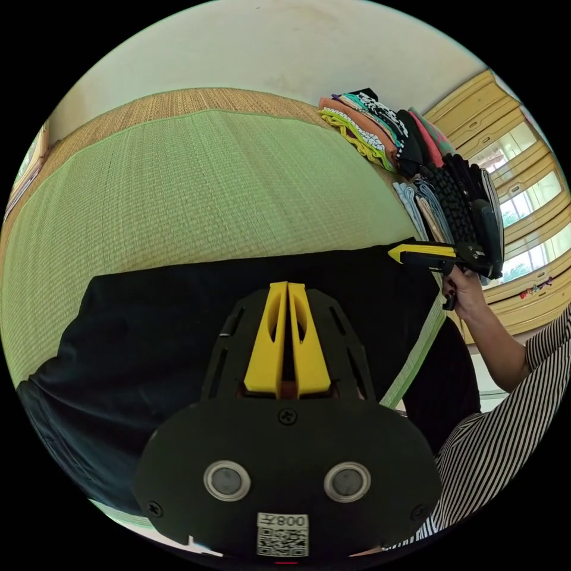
### Using depth, how far is the surface at column 166, row 264 from the surface at column 280, row 219? I need it in centimetres.
17.0 centimeters

### Does the camera see the surface at column 300, row 214 from a shorter distance than the surface at column 191, row 251? Yes or no?
No

### Along the viewing direction, how far away is the surface at column 258, row 204? I need it in centimetres.
23.1 centimeters

### depth from camera for the surface at column 351, row 208
I need it in centimetres.
32.4 centimeters

### What distance is the surface at column 166, row 264 from the camera at? I need it in centimetres.
16.6 centimeters

### Is the distance from the camera to the surface at column 280, row 219 greater than the distance to the surface at column 351, row 180? Yes or no?
No

